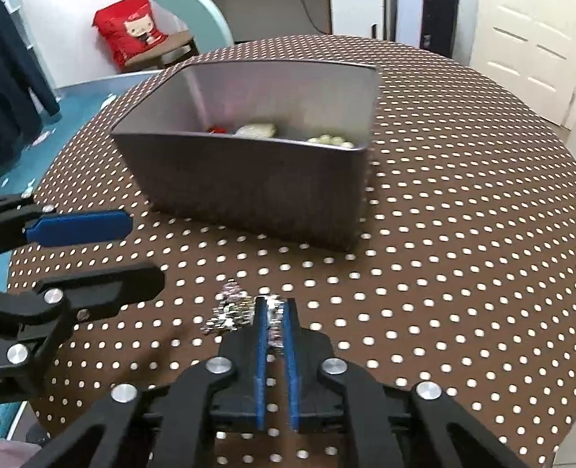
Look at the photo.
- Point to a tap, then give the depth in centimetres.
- not in the image
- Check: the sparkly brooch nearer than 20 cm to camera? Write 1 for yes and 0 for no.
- 1
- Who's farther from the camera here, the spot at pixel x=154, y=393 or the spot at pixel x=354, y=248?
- the spot at pixel x=354, y=248
